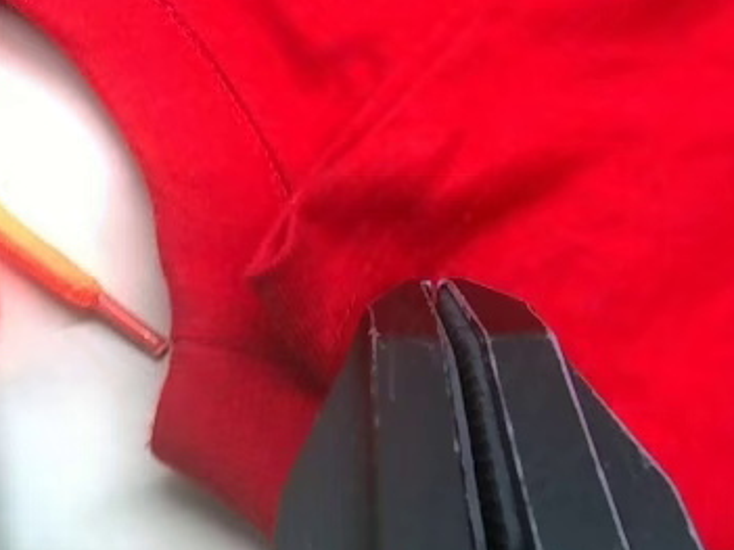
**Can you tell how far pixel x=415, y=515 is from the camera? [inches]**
2.4 inches

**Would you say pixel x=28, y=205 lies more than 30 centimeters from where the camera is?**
No

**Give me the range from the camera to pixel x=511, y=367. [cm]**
7.2 centimeters

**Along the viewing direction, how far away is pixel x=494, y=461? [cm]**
6.5 centimeters

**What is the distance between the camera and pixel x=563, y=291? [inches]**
3.9 inches

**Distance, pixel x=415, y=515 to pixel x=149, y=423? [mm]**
47 millimeters

